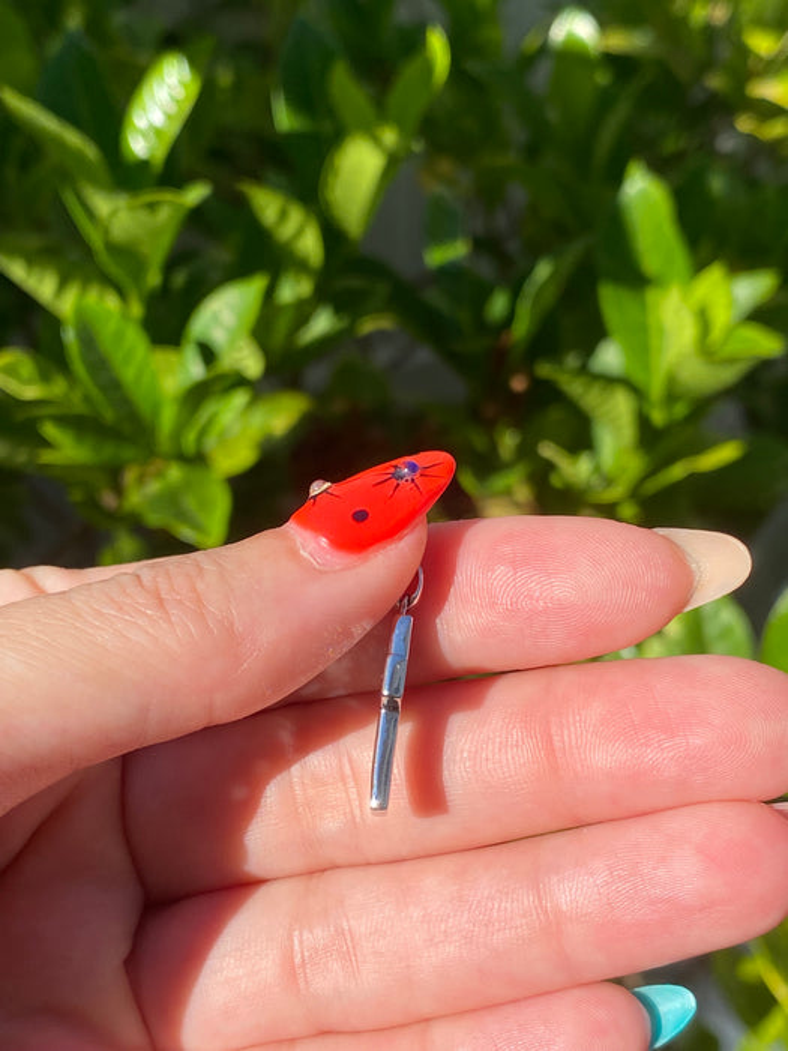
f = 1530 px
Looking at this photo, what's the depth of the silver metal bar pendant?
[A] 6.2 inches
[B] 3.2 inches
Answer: [A]
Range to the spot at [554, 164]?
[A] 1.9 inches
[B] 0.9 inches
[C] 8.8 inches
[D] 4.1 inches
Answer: [C]
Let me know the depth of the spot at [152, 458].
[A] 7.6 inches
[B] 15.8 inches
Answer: [A]
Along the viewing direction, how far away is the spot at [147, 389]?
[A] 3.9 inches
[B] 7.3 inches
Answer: [B]
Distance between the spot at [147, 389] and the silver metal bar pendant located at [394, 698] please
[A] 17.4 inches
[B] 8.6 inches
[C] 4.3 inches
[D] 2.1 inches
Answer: [D]
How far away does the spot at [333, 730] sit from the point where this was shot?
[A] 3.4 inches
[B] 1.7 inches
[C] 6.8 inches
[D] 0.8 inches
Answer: [C]
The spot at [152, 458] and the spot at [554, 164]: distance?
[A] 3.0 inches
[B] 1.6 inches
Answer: [A]
